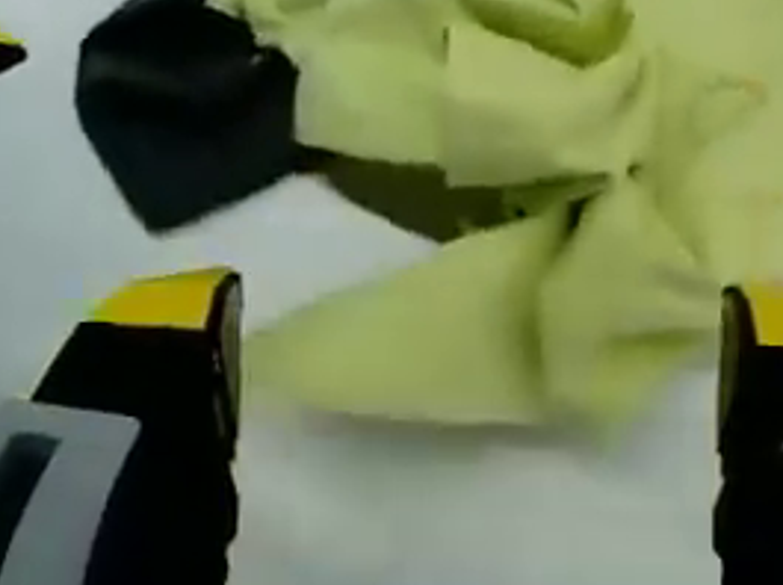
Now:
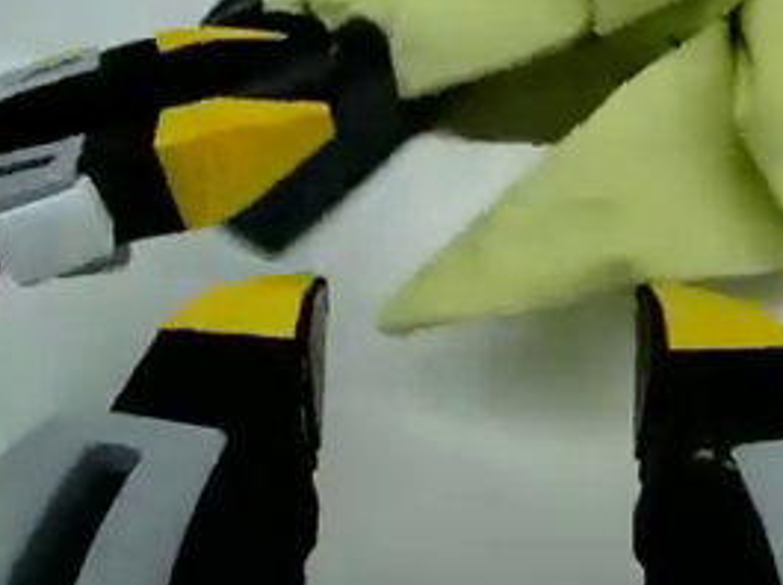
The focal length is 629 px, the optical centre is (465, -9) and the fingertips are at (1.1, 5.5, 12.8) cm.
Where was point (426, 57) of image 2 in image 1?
[322, 114]
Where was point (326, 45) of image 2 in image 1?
[250, 54]
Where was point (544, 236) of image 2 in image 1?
[349, 337]
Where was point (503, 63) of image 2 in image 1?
[379, 155]
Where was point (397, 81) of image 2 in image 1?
[294, 123]
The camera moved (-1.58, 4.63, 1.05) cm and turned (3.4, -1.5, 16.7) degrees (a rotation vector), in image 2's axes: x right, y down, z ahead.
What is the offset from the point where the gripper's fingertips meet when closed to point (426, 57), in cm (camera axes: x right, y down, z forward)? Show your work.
Same point in image 1: (322, 114)
Lens distortion: small
With the camera's turn undone = (322, 114) rotated by (-3.4, 1.5, -16.7) degrees = (384, 186)
Shift in y = 186 - 57 = 129 px
Pixels from centre = 186 - (-9) = 195 px
Depth = (focal length × move down - pixels from centre × move ahead) / shift = (629 × 4.63 - 195 × 1.05) / 129 = (2912.27 - 204.75) / 129 = 2707.52 / 129 = 21.0 cm
Right of the camera = (x - centre x) × depth / focal length = (426 - 465) × 21.0 / 629 = -1.3 cm
Down from the camera = (y - centre y) × depth / focal length = (57 - (-9)) × 21.0 / 629 = 2.2 cm
From the fingertips = (right, down, depth) - fingertips = (-1.3, 2.2, 21.0) - (1.1, 5.5, 12.8) = (-2.4, -3.3, 8.2) cm
Would closing now pinch that exact spot? no
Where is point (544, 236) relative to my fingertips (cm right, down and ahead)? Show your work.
Same point in image 1: (349, 337)
Lens distortion: too large to triangulate
Depth ≈ 12.0 cm
Right of the camera ≈ 1.6 cm
Down from the camera ≈ 4.9 cm
From the fingertips = (right, down, depth) - fingertips = (1.6, 4.9, 12.0) - (1.1, 5.5, 12.8) = (0.5, -0.6, -0.8) cm
Would closing now pinch that exact spot? yes
